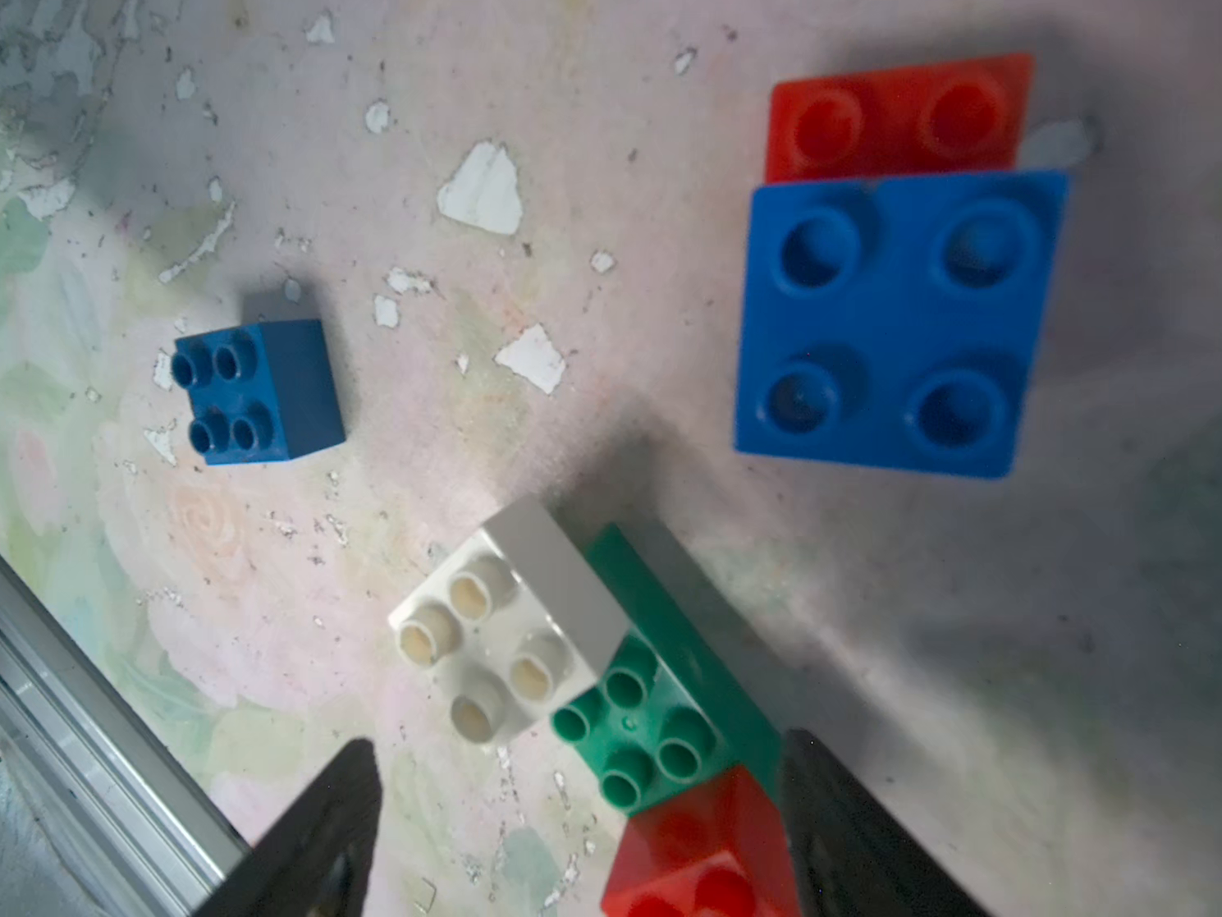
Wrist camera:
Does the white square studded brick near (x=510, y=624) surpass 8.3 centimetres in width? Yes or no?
No.
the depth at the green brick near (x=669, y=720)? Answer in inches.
4.4 inches.
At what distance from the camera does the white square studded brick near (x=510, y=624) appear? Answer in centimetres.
10.3 centimetres.
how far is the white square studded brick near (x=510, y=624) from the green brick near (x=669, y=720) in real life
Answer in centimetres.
3.9 centimetres.
